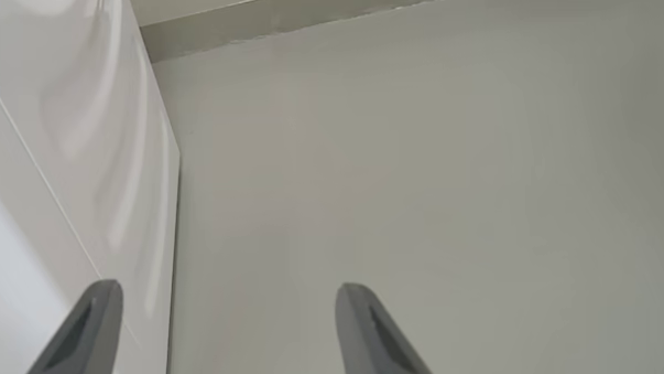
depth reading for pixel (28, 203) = 27.8 centimetres
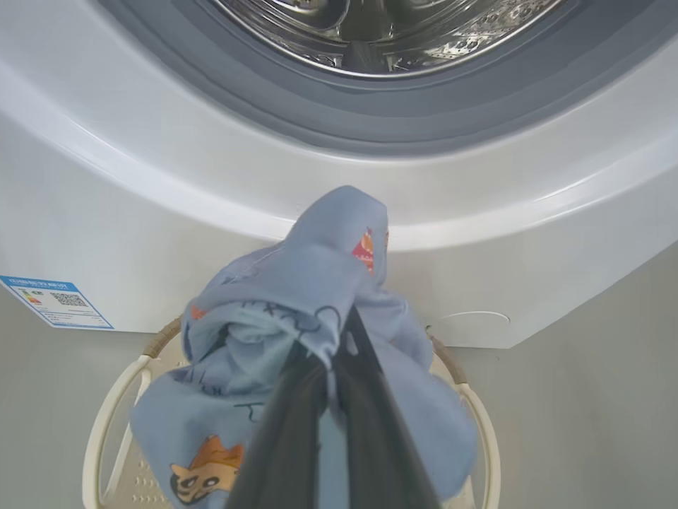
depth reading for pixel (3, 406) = 35.2 centimetres
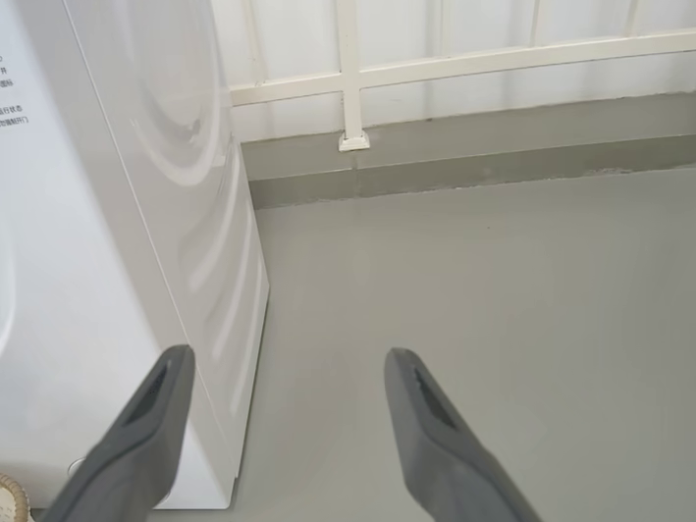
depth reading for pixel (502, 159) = 105.1 centimetres
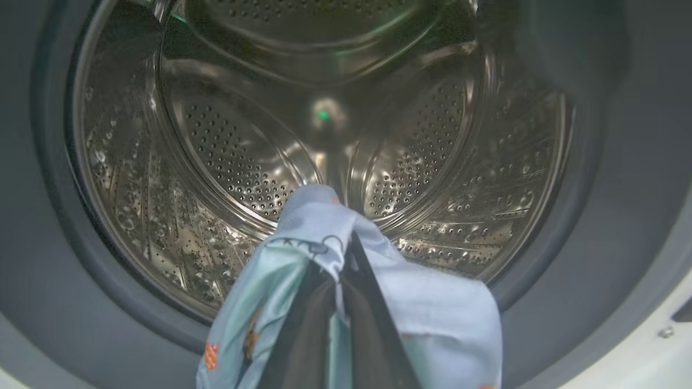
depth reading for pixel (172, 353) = 18.2 centimetres
